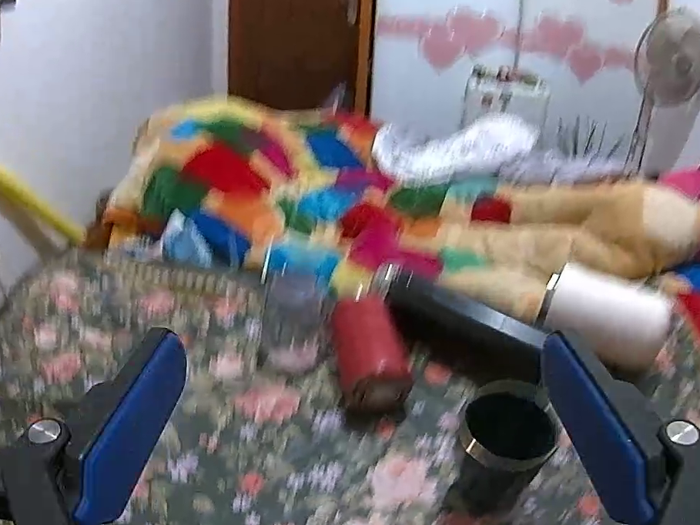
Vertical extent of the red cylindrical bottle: 6.0 cm.
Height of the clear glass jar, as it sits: 7.9 cm.
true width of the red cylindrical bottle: 5.9 cm.
